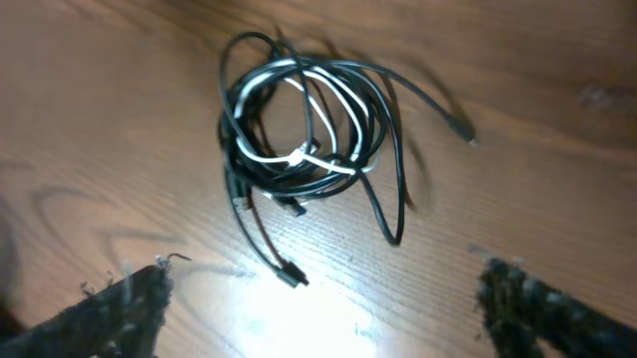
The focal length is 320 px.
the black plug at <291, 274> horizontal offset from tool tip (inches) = 0.9 left
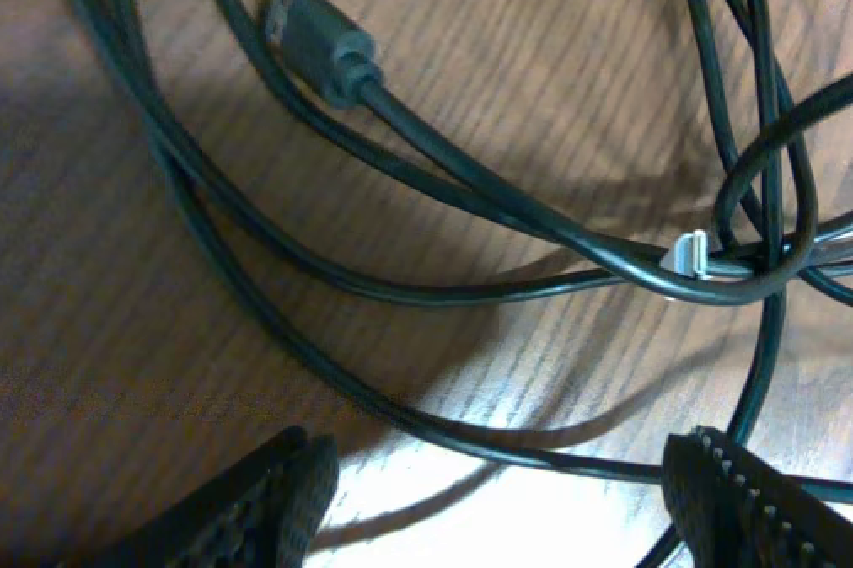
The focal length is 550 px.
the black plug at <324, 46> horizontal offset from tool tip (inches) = 1.3 left
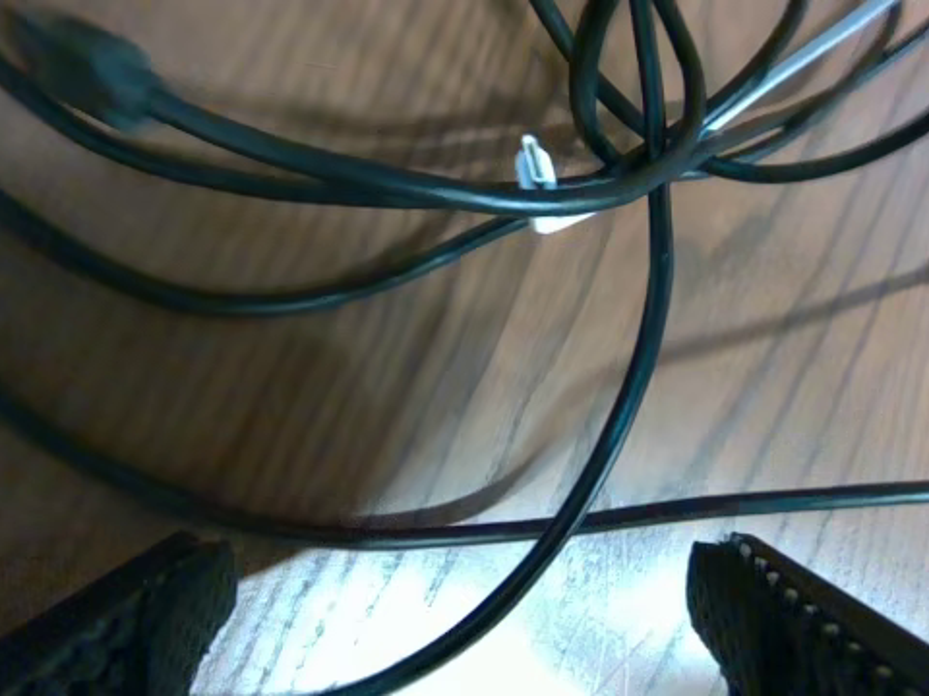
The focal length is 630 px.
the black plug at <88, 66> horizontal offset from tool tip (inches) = 2.8 left
